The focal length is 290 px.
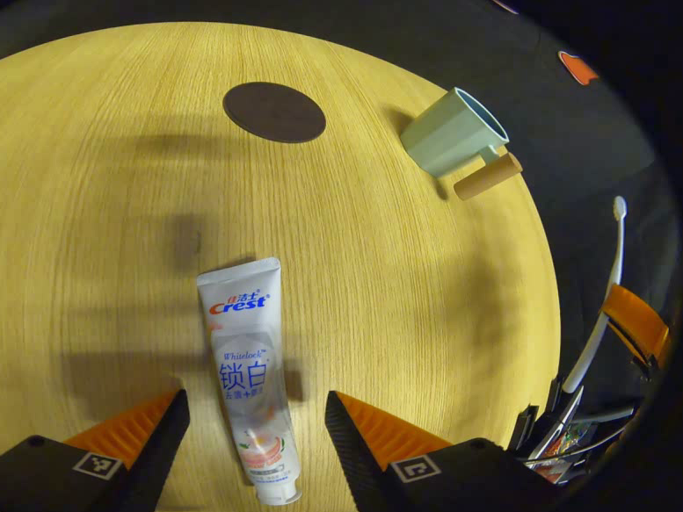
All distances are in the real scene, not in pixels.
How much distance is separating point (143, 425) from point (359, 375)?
13.3cm

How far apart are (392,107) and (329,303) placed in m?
0.286

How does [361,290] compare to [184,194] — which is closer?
[184,194]

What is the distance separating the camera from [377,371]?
17.8cm

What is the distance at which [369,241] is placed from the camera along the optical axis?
0.673ft

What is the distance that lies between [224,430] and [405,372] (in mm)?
134

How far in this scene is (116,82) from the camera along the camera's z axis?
0.430ft

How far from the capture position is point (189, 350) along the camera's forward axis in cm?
12.1

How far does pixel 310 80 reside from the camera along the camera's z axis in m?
0.243

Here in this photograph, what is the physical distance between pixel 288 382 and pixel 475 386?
0.680 feet

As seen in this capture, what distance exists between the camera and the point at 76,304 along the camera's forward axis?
0.093 metres

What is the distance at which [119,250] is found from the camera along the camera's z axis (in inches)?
4.48

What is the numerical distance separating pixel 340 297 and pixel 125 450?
0.497 feet

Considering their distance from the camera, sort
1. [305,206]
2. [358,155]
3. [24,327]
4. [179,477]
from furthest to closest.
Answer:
[358,155] > [305,206] > [179,477] > [24,327]

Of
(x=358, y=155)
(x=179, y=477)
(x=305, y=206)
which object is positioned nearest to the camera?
(x=179, y=477)

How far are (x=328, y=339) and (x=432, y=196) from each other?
0.192 metres

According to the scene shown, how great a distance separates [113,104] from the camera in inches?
4.99

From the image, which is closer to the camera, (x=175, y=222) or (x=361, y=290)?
(x=175, y=222)

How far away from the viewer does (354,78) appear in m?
0.288

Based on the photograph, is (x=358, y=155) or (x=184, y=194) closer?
(x=184, y=194)

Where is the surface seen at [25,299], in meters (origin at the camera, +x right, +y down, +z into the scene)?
(-0.164, 0.023, 0.075)

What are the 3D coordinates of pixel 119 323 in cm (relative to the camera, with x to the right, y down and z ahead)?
(-10.9, 3.8, 10.4)

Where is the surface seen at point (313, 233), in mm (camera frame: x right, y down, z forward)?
(-18, -17, 181)
